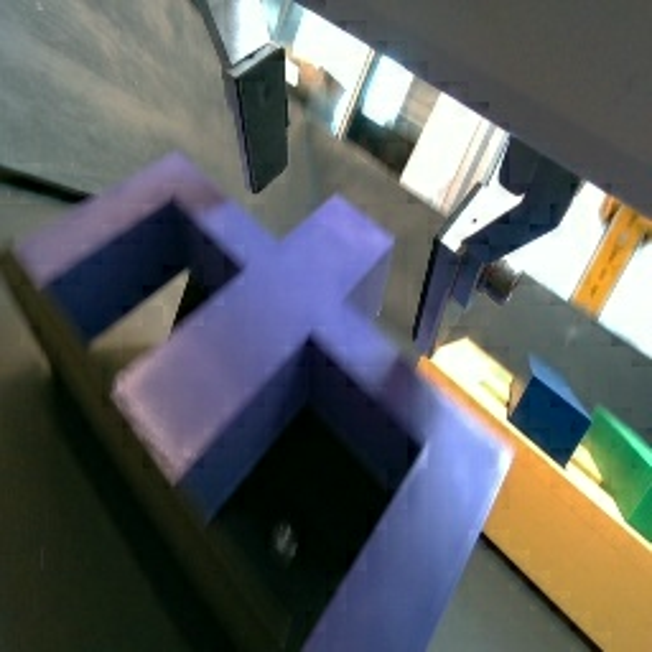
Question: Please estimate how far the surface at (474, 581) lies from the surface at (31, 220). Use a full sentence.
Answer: Between the surface at (474, 581) and the surface at (31, 220), the distance is 291 mm.

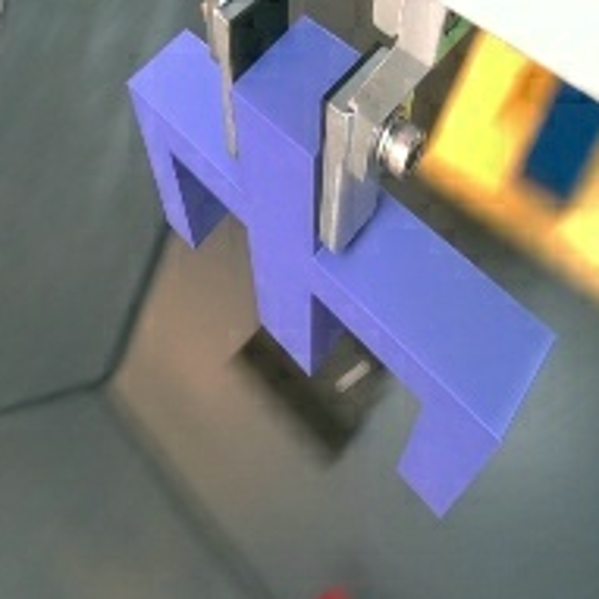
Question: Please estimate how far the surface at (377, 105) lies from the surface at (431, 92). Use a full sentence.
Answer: Between the surface at (377, 105) and the surface at (431, 92), the distance is 344 mm.

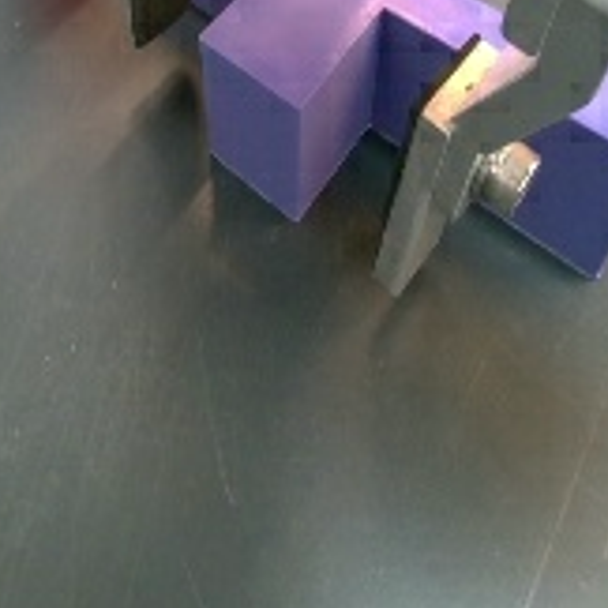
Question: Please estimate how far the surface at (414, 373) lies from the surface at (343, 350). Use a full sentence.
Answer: Between the surface at (414, 373) and the surface at (343, 350), the distance is 16 mm.

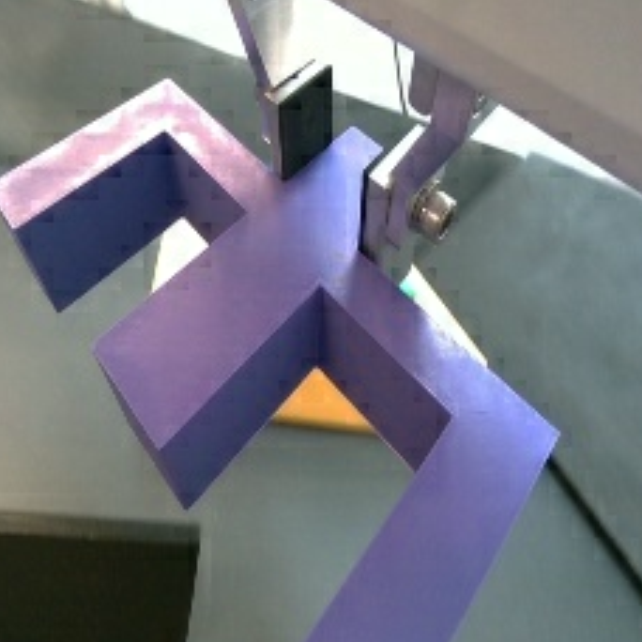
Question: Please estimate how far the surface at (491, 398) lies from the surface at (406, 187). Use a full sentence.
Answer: Between the surface at (491, 398) and the surface at (406, 187), the distance is 43 mm.

